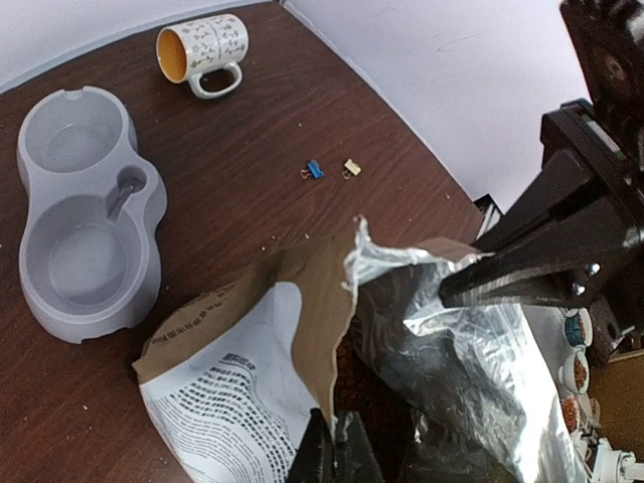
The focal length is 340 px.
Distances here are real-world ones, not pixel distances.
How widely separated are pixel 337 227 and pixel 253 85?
27.9 centimetres

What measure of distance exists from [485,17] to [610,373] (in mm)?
2985

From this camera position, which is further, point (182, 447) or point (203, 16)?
point (203, 16)

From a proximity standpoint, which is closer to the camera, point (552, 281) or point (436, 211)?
point (552, 281)

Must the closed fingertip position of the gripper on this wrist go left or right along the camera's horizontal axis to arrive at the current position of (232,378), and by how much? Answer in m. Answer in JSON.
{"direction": "left", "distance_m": 0.044}

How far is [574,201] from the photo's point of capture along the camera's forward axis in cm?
10.7

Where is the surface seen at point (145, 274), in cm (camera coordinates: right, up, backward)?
(-17.7, -2.1, -29.0)

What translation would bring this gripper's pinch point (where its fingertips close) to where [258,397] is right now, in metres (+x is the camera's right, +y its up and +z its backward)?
(-0.032, -0.010, -0.042)

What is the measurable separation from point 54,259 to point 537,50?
80.7 centimetres

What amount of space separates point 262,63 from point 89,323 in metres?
0.500

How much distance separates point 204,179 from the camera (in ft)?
1.339

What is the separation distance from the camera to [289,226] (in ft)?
1.470

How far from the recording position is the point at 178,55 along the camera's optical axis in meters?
0.411

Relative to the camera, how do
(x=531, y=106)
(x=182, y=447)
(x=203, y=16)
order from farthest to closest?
(x=531, y=106), (x=203, y=16), (x=182, y=447)

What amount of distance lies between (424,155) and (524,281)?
0.594m

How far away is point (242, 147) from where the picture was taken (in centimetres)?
45.3

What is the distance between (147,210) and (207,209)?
0.292 feet

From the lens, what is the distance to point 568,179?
0.106 meters

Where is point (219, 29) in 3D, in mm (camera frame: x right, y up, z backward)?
(-159, 320, -398)

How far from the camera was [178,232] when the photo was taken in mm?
369

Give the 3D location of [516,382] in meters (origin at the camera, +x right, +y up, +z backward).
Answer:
(0.087, -0.061, -0.135)

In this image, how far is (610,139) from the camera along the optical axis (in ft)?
0.333

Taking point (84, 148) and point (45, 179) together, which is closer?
point (45, 179)

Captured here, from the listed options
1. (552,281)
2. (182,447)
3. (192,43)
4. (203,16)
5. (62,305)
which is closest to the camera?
(552,281)

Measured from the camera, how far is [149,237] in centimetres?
31.1

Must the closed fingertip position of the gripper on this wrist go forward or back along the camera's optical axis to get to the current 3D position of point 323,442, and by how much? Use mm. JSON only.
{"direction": "back", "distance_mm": 19}

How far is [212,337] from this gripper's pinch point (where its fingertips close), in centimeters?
7.9
